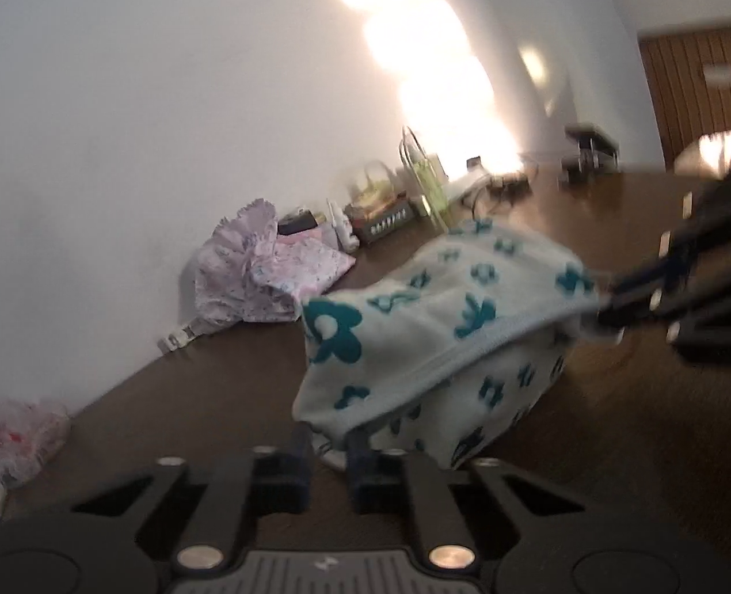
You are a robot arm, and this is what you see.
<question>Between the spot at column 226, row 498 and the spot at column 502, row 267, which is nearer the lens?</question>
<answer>spot at column 226, row 498</answer>
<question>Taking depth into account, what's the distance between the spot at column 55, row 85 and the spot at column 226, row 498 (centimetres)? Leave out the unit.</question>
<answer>85.7</answer>
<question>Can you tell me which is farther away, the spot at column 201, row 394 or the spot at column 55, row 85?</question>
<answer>spot at column 55, row 85</answer>
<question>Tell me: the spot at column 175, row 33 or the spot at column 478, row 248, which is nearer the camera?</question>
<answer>spot at column 478, row 248</answer>
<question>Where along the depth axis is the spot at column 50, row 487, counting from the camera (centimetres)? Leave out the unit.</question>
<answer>42.2</answer>
